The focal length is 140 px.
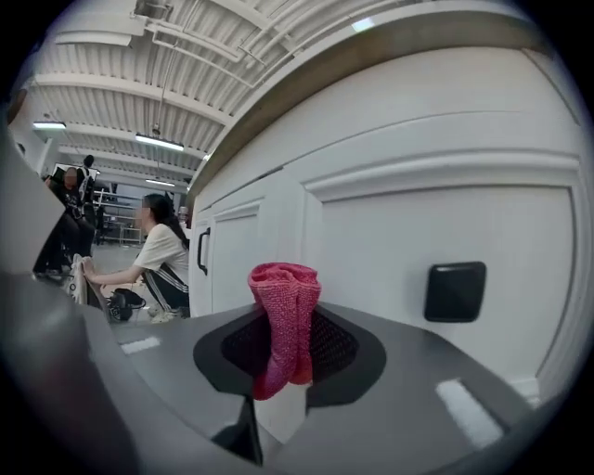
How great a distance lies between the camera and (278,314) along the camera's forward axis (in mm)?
78

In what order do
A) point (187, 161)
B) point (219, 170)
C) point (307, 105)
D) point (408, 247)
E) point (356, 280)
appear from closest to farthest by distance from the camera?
point (408, 247) < point (356, 280) < point (307, 105) < point (219, 170) < point (187, 161)

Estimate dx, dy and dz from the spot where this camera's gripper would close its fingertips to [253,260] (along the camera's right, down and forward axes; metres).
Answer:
(-0.048, -0.019, 0.071)

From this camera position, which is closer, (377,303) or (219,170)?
(377,303)

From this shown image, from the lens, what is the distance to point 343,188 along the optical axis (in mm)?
100

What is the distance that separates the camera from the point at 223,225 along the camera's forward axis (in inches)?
10.72

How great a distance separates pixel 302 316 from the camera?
0.082m

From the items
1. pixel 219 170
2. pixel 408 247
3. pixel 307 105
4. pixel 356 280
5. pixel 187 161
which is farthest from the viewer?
pixel 187 161

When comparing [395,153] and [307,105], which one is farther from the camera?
[307,105]

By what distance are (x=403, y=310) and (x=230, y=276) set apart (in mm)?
244

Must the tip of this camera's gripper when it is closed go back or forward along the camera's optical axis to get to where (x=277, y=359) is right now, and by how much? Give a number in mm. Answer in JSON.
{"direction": "back", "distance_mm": 31}

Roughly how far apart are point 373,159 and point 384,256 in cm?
6.7

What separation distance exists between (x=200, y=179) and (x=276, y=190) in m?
0.400

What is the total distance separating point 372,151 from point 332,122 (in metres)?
0.055

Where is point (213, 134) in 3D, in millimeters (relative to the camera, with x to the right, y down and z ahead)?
(-1886, -2281, 2510)

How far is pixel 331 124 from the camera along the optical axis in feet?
0.357

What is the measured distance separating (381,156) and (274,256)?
0.132m

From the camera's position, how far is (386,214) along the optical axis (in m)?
0.080

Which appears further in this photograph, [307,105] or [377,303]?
[307,105]

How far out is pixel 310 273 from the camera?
9.6 centimetres

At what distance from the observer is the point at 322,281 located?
0.356ft

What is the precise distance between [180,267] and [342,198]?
980 mm

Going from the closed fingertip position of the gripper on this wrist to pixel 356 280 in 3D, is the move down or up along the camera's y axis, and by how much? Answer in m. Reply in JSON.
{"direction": "up", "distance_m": 0.020}

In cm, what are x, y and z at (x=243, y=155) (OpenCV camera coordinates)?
(-9.8, -14.8, 23.4)

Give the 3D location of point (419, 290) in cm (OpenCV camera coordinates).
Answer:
(7.4, 3.4, 6.4)

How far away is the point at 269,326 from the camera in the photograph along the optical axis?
82 mm

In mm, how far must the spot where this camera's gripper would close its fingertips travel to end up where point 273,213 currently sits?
91
